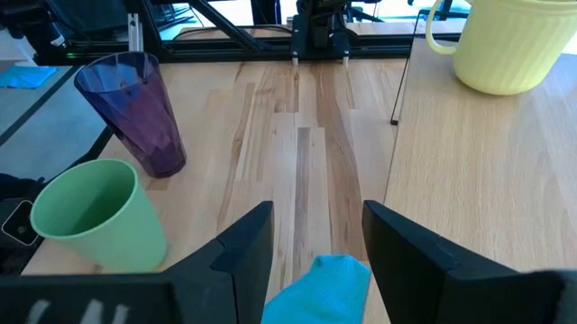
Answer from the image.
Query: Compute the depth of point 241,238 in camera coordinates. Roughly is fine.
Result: Roughly 7 centimeters.
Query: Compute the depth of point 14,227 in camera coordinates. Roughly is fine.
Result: Roughly 33 centimeters.
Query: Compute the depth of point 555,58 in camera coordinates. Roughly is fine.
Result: Roughly 26 centimeters.
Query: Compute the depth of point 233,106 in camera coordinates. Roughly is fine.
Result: Roughly 53 centimeters.
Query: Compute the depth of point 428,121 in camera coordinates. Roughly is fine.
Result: Roughly 26 centimeters.
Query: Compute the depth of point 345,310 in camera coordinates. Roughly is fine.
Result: Roughly 26 centimeters.
